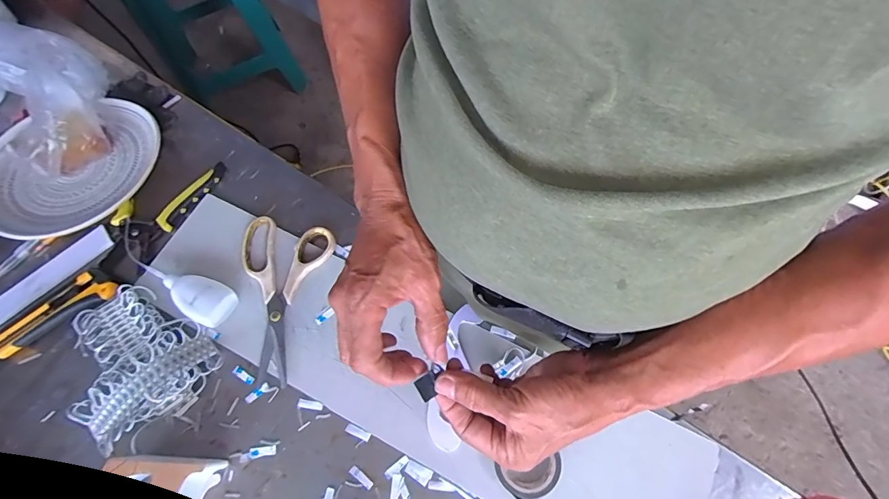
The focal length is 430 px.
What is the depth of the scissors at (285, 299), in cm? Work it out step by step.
Edges: (314, 227), (257, 386)
True span parallel to the image plane ≈ 18.3 cm
Span in pixels = √((314 - 257)² + (386 - 227)²) = 169 px
Distance from the camera = focal length × true span / span in pixels = 430 × 18.3 / 169 = 46.6 cm
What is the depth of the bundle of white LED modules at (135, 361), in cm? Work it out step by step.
Edges: (67, 417), (204, 328)
True span parallel to the image plane ≈ 16.6 cm
Span in pixels = √((204 - 67)² + (417 - 328)²) = 163 px
Distance from the camera = focal length × true span / span in pixels = 430 × 16.6 / 163 = 43.8 cm
